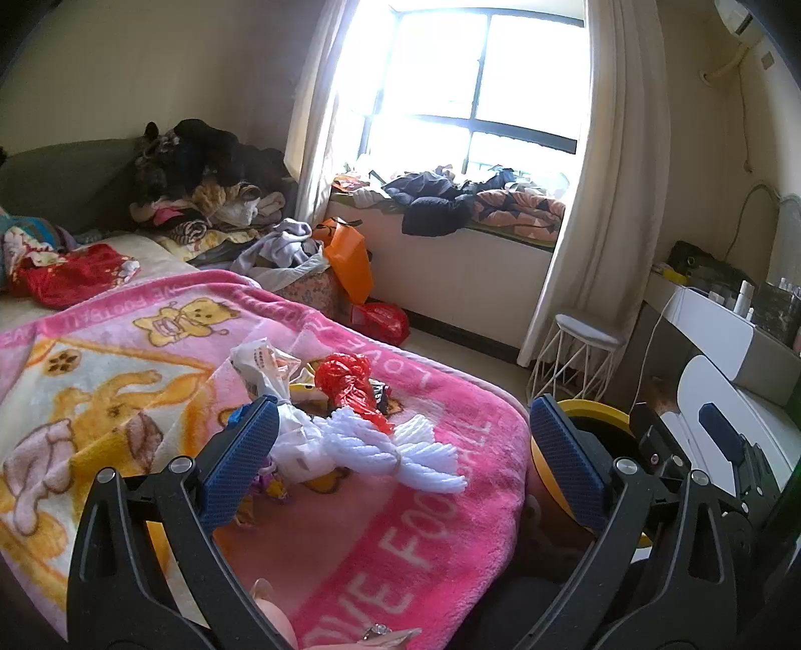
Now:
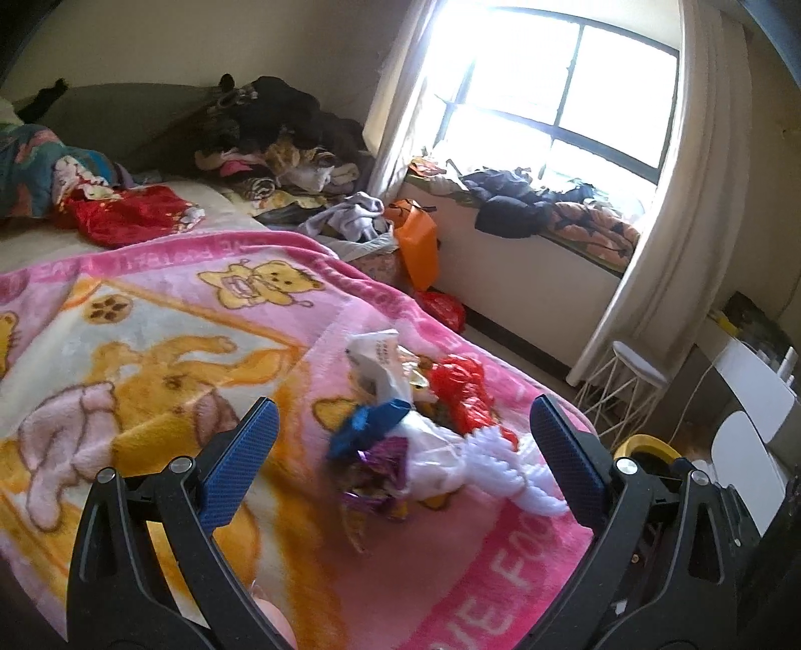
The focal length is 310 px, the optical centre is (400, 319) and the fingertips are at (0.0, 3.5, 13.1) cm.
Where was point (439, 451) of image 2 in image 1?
[293, 432]
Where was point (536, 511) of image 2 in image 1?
[427, 488]
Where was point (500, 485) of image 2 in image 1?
[365, 463]
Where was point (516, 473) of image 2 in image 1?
[378, 449]
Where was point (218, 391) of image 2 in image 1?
[144, 412]
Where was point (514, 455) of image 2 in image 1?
[380, 434]
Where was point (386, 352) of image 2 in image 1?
[262, 358]
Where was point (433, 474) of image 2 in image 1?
[291, 453]
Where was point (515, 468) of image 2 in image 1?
[375, 444]
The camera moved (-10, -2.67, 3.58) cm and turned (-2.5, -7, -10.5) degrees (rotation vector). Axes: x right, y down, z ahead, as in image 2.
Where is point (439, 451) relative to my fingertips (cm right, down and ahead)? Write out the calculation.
In image 1: (293, 432)
Lens distortion: too large to triangulate
Estimated depth ≈ 20.6 cm
Right of the camera ≈ 2.8 cm
Down from the camera ≈ 9.5 cm
Offset = (right, down, depth) − fingertips = (2.8, 9.5, 20.6) − (0.0, 3.5, 13.1) = (2.8, 6.0, 7.5) cm
If I closed now, would that point be between the fingertips? no
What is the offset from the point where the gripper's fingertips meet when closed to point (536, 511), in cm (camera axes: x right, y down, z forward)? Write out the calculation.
In image 1: (427, 488)
Lens distortion: too large to triangulate
Estimated depth ≈ 23.1 cm
Right of the camera ≈ 13.0 cm
Down from the camera ≈ 18.3 cm
Offset = (right, down, depth) − fingertips = (13.0, 18.3, 23.1) − (0.0, 3.5, 13.1) = (13.0, 14.8, 10.0) cm
If I closed now, would that point be between the fingertips? no
